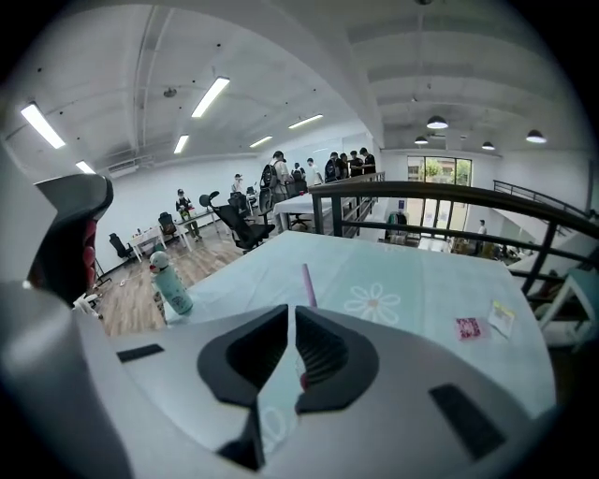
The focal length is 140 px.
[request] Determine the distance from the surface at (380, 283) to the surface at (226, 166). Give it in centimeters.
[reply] 633
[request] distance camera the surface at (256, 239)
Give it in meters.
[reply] 1.85
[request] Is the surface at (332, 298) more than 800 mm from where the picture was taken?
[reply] No.
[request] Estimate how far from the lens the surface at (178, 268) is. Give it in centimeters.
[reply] 234
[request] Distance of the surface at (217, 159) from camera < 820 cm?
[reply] Yes.
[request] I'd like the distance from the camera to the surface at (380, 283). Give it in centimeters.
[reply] 39
